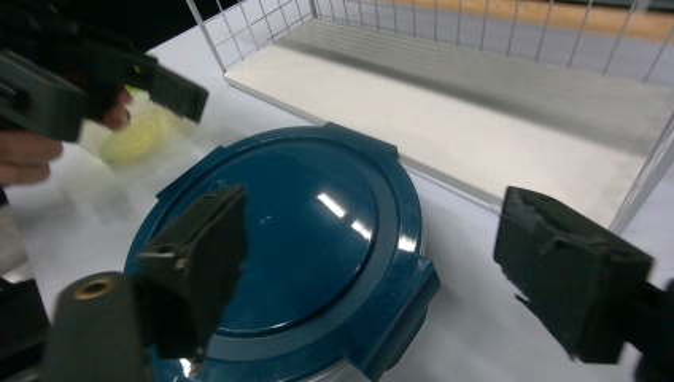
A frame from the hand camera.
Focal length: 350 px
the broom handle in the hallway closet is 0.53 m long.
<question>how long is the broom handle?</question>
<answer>0.53 m</answer>
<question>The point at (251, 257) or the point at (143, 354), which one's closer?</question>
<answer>the point at (143, 354)</answer>
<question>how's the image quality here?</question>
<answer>it's a bit soft and grainy, with blur in the background and bright light reflections in the middle.</answer>
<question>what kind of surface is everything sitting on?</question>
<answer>it's all on a plain white or light grey tabletop.</answer>
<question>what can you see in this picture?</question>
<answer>there's a round container with a dark blue lid, a white wire rack, dark gripper parts, a hand and something yellowish in the background.</answer>
